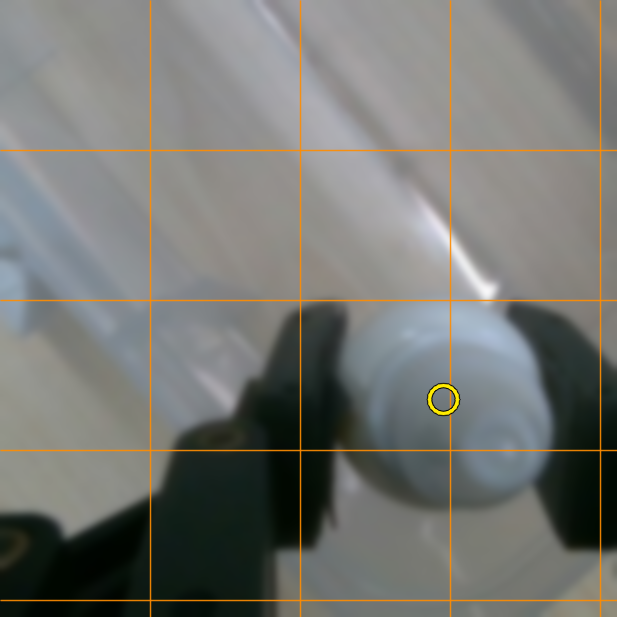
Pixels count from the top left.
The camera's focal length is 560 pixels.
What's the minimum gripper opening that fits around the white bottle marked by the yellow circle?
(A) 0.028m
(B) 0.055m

A

